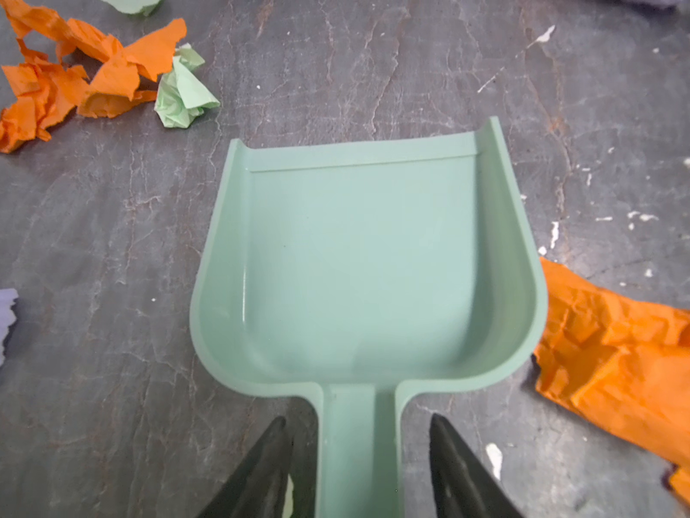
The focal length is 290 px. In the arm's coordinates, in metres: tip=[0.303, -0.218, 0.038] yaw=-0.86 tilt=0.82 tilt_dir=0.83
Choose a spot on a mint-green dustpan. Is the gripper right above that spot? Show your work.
Mint-green dustpan: at (371, 295)
Spot straight below the gripper: (359, 428)
Error right in the image ~ 0.003 m
Error up in the image ~ 0.049 m
Image right, in the arm's axes = (cos(yaw), sin(yaw)) = (cos(-0.86), sin(-0.86)) = (0.652, -0.758)
Image up, in the arm's axes = (-sin(yaw), cos(yaw)) = (0.758, 0.652)
Move = error right * image right + error up * image up = 0.003 * (0.652, -0.758) + 0.049 * (0.758, 0.652) = (0.039, 0.030) m
Goal = tip + move = (0.303, -0.218) + (0.039, 0.030) = (0.342, -0.188) m
Distance to move = sqrt(0.039**2 + 0.030**2) = 0.049 m
Lined up (within 0.02 m)? 0.049 >= 0.02, so no
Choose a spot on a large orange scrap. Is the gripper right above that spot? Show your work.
Large orange scrap: at (51, 87)
Spot straight below the gripper: (359, 428)
Error right in the image ~ -0.213 m
Error up in the image ~ 0.190 m
Image right, in the arm's axes = (cos(yaw), sin(yaw)) = (cos(-0.86), sin(-0.86)) = (0.652, -0.758)
Image up, in the arm's axes = (-sin(yaw), cos(yaw)) = (0.758, 0.652)
Move = error right * image right + error up * image up = -0.213 * (0.652, -0.758) + 0.190 * (0.758, 0.652) = (0.005, 0.285) m
Goal = tip + move = (0.303, -0.218) + (0.005, 0.285) = (0.308, 0.067) m
Distance to move = sqrt(0.005**2 + 0.285**2) = 0.285 m
Lined up (within 0.02 m)? 0.285 >= 0.02, so no
